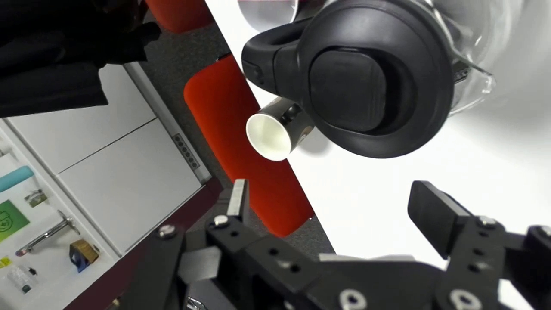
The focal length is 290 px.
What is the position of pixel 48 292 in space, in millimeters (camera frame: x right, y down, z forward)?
(-1406, 875, 1864)

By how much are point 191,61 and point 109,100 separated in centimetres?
59.5

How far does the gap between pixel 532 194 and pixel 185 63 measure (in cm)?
173.8

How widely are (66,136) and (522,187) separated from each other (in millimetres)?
1957

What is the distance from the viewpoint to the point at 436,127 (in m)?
0.174

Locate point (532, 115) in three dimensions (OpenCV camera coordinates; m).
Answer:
(0.297, -0.045, 0.335)

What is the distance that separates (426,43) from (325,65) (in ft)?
0.196

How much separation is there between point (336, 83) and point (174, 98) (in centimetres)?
200.6

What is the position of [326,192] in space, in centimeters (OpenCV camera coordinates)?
(11.2, 7.7, 60.2)

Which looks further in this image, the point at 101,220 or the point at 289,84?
the point at 101,220

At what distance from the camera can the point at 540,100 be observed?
1.063 ft

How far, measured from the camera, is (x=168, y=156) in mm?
2080

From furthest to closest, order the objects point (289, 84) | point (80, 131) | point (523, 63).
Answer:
point (80, 131), point (523, 63), point (289, 84)

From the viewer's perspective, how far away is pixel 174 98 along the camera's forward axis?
6.663 feet

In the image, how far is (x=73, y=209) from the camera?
5.403 feet

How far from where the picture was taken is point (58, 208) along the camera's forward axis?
77.30 inches

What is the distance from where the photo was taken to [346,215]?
1.989 feet

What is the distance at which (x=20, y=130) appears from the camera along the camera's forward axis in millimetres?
1526

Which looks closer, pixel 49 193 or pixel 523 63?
pixel 523 63

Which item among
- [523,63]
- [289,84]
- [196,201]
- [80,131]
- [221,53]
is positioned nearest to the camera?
[289,84]

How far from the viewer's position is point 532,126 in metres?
0.341

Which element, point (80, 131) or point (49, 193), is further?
point (49, 193)

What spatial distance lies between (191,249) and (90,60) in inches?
34.77
